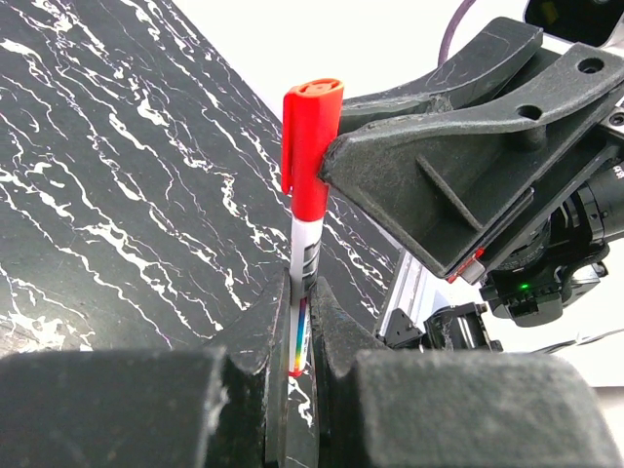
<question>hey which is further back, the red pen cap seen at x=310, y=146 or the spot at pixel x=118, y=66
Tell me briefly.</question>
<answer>The spot at pixel x=118, y=66, I'd say.</answer>
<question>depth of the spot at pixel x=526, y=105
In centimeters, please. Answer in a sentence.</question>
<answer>The depth is 13.1 centimetres.</answer>
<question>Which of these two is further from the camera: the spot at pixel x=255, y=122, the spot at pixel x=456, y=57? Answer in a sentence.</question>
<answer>I'd go with the spot at pixel x=255, y=122.</answer>
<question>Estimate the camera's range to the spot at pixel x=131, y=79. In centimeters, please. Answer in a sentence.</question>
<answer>The spot at pixel x=131, y=79 sits about 47.6 centimetres away.</answer>
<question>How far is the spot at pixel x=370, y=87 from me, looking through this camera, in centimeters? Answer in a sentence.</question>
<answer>It's about 63.0 centimetres away.</answer>
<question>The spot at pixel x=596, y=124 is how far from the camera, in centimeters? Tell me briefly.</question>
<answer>Roughly 14.7 centimetres.</answer>
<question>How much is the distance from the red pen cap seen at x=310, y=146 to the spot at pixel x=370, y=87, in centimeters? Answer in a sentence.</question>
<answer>I'd say 58.5 centimetres.</answer>
